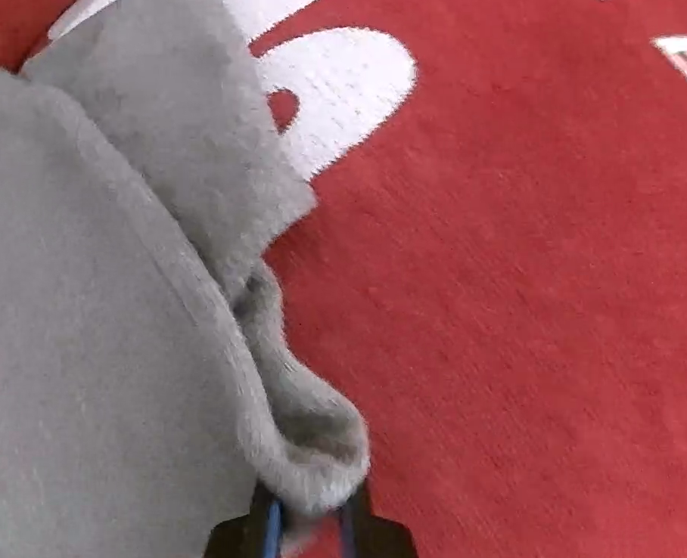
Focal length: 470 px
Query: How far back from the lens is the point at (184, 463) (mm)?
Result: around 129 mm
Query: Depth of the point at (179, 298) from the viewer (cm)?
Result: around 13.7 cm
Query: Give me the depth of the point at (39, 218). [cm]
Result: around 16.7 cm
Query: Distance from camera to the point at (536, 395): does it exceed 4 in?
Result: yes
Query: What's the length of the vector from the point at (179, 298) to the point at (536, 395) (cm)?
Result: around 10.9 cm
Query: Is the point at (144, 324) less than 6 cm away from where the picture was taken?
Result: no
